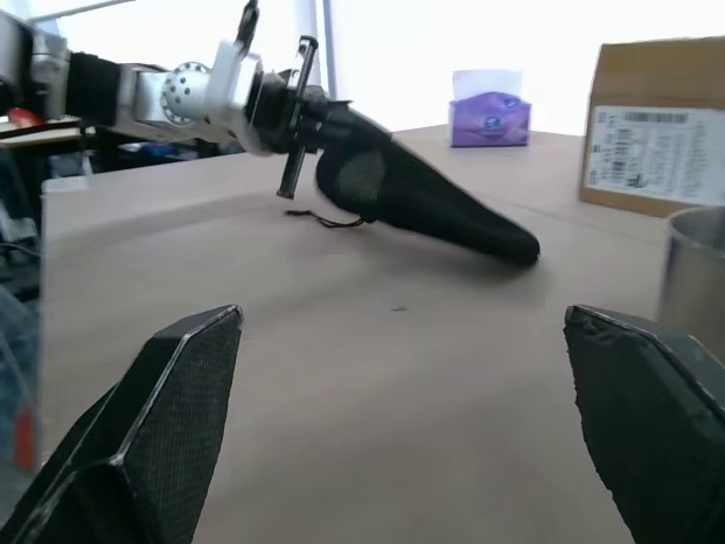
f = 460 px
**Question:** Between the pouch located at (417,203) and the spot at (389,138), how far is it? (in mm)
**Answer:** 56 mm

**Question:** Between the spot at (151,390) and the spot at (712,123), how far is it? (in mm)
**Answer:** 430 mm

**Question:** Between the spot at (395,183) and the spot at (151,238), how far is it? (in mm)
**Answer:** 217 mm

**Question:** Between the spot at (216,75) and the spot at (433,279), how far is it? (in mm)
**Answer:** 210 mm

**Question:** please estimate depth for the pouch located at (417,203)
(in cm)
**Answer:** 31.2 cm

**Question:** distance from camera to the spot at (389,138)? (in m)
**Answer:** 0.331 m

